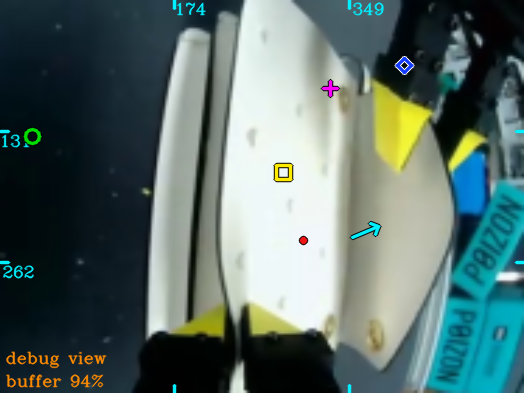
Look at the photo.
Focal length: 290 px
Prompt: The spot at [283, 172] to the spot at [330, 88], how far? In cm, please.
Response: approx. 7.5 centimetres

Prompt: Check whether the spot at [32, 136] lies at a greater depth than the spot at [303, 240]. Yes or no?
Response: no

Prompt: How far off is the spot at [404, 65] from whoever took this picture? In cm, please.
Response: approx. 10.0 centimetres

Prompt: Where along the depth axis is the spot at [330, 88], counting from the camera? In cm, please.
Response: approx. 16.9 centimetres

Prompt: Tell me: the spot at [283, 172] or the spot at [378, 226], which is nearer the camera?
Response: the spot at [283, 172]

